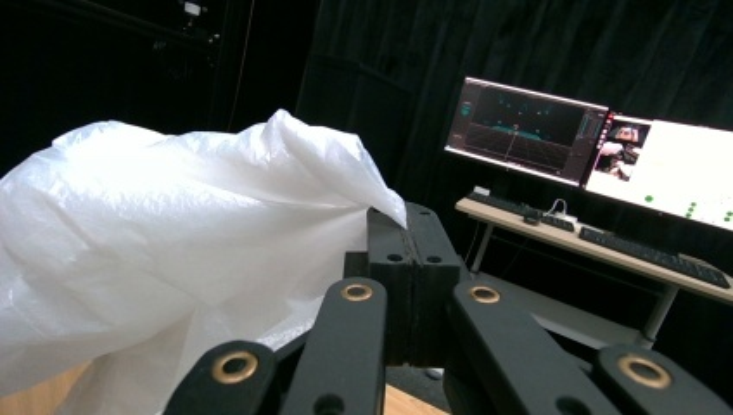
Q1. Estimate depth: pixel (721, 279). I need it in meters. Just the number.
A1. 1.25

Q2. Camera-to-pixel (102, 111) range in meters? Just the number.
A2. 1.18

Q3. Work out how far pixel (529, 166) is from the camera's viewpoint. I need it in meters. Just the number.
A3. 1.64

Q4. Which one is closer to the lens, pixel (593, 99) or pixel (433, 28), in this image?
A4. pixel (593, 99)

Q5. Which is closer to where the photo was taken from, pixel (332, 102) or pixel (505, 35)?
A5. pixel (332, 102)

